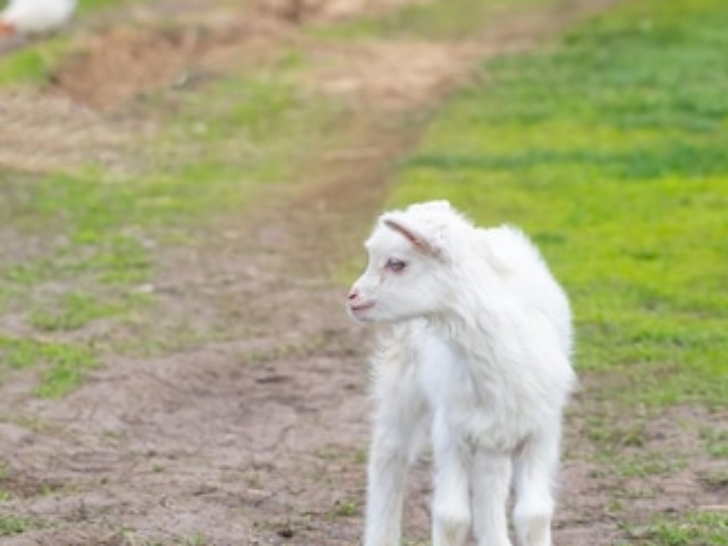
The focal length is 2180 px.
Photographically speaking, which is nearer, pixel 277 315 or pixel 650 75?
pixel 277 315

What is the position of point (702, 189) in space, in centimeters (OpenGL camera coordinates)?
(264, 65, -1709)

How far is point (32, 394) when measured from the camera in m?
11.4

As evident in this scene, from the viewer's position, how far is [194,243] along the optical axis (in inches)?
591

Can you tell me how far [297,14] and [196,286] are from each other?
11.7m

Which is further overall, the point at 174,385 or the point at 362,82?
the point at 362,82

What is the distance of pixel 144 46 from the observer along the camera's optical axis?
22.6 m

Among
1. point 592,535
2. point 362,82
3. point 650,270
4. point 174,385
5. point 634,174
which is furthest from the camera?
point 362,82

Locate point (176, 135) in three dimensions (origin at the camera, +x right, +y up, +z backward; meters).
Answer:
(-1.60, 1.17, -18.62)

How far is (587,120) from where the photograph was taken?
64.6ft

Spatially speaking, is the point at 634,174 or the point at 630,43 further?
the point at 630,43

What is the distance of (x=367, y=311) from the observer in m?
8.09

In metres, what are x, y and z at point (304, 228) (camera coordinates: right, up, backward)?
(-0.43, 0.32, -15.68)

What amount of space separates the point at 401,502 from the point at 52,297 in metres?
5.14

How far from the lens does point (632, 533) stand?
9493 millimetres

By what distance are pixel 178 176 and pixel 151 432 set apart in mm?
6432

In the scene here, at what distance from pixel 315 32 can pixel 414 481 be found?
13831 mm

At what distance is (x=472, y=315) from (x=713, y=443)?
10.2 ft

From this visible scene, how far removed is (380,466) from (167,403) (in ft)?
9.09

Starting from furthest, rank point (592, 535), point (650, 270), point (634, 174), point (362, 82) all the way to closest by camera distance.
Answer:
point (362, 82)
point (634, 174)
point (650, 270)
point (592, 535)

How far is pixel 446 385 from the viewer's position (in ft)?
27.3

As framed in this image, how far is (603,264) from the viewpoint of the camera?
14.8 m

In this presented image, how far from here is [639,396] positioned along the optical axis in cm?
1167
